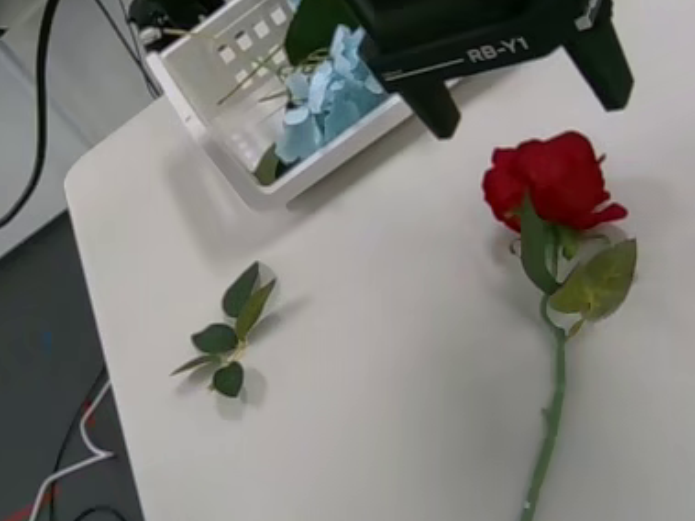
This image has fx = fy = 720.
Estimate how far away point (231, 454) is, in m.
0.558
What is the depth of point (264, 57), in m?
0.891
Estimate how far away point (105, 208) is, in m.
0.930
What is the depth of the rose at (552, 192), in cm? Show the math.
Actual span ~ 5.7 cm
Edges: (539, 142), (561, 223)
Apparent span = sqrt((561 - 539)**2 + (223 - 142)**2) = 84 px
Depth = focal length * actual span / apparent span = 720 * 5.7 / 84 = 48.9 cm
